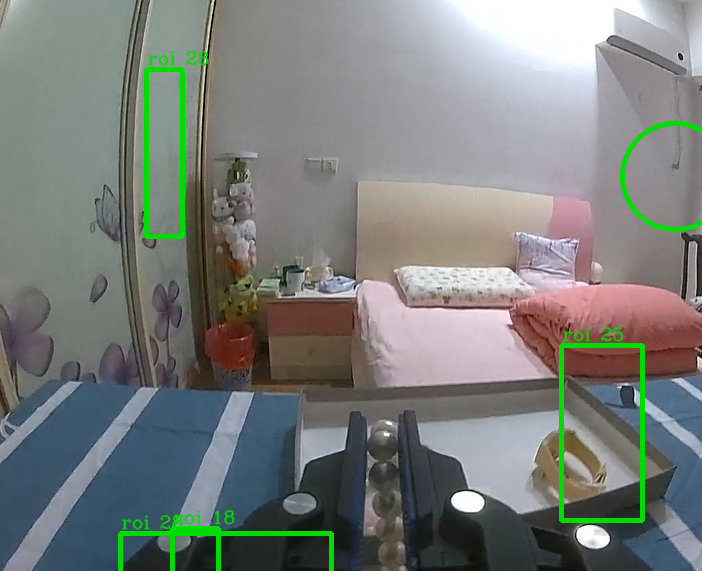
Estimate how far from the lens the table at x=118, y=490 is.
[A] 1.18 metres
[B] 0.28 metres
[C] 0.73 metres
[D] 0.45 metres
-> B
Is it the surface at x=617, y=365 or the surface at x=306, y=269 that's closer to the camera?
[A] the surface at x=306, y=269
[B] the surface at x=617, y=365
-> B
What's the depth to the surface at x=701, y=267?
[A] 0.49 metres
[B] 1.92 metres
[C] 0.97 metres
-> B
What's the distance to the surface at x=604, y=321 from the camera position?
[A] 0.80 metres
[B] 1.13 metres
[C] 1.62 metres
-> B
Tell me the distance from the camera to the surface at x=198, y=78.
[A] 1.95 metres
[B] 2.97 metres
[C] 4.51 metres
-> A
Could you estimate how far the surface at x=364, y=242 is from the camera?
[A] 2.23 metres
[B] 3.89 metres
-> A
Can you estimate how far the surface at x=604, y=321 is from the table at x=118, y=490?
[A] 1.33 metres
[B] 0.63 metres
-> A
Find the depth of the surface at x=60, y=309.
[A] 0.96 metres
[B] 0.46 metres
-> A
